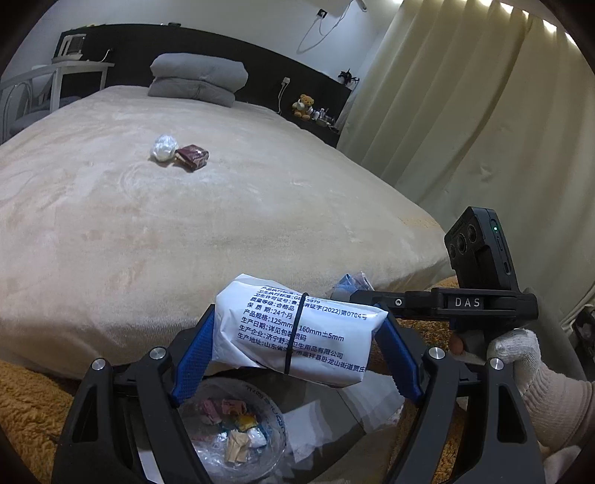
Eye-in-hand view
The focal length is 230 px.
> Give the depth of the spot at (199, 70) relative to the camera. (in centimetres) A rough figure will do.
The spot at (199, 70) sits about 105 centimetres away.
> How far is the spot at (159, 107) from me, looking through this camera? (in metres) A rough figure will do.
Depth: 0.72 metres.
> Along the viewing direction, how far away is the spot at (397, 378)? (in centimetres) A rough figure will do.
I'd say 7 centimetres.
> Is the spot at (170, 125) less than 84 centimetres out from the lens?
yep
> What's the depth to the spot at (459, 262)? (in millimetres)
About 201 millimetres from the camera.
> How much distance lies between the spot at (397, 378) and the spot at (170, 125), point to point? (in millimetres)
My estimate is 709 millimetres.
